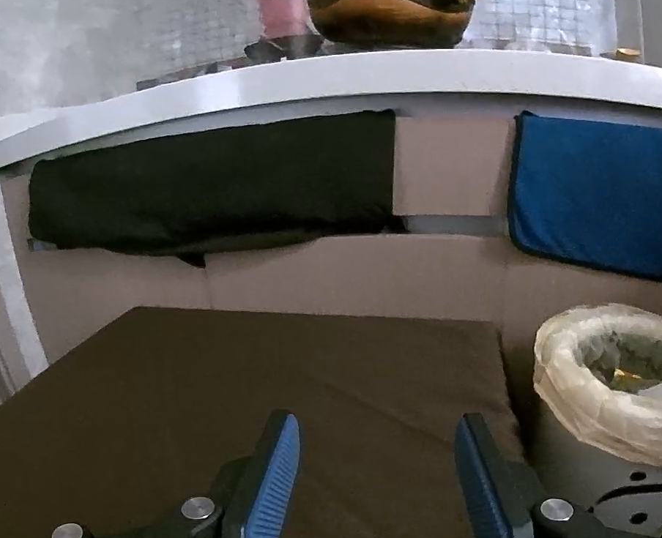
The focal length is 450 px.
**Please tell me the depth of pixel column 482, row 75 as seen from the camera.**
471 mm

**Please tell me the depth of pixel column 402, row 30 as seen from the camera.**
670 mm

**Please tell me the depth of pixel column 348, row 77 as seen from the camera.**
512 mm

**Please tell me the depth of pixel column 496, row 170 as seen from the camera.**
528 mm

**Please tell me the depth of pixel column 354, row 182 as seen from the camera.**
566 mm

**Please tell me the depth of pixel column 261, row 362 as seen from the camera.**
524 mm

